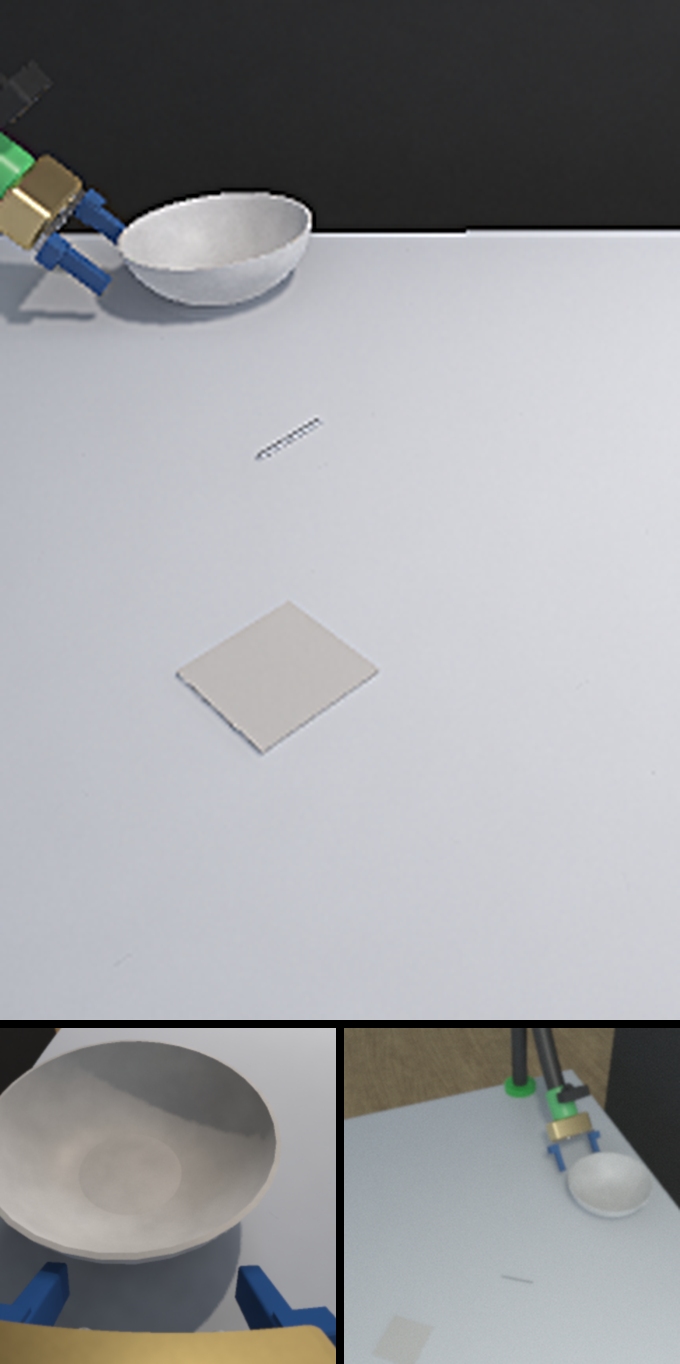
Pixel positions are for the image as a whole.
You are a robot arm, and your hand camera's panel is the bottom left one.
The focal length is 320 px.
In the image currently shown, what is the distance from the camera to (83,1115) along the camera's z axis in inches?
9.17

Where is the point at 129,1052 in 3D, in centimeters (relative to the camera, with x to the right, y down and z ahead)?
(-2.9, -11.1, 22.7)

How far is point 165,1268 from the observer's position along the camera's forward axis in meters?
0.183

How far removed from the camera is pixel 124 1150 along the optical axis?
0.227 m

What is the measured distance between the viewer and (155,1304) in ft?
0.558

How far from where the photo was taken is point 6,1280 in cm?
17.1

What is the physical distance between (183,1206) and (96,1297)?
0.077 metres

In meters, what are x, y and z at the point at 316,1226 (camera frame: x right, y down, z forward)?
(0.103, 0.020, 0.204)

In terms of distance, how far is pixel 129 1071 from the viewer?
0.773 feet

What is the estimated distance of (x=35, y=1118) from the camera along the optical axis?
0.208m

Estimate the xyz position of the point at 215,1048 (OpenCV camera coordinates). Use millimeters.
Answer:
(54, -164, 327)

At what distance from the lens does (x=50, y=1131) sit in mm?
217

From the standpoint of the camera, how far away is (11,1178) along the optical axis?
175 mm
